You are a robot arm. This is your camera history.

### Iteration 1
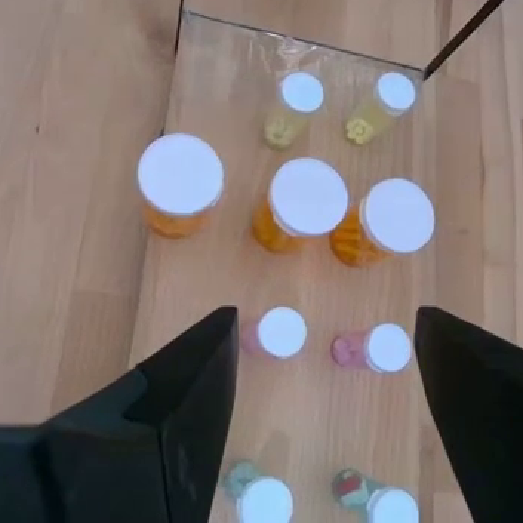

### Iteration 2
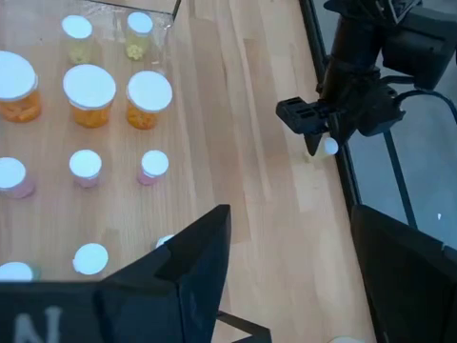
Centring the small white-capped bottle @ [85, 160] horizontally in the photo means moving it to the right.
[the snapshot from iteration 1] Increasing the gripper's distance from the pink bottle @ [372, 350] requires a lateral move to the left.
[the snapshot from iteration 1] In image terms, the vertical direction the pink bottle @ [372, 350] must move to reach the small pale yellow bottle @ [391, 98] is up.
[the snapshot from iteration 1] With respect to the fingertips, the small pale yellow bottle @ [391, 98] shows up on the right side of the frame.
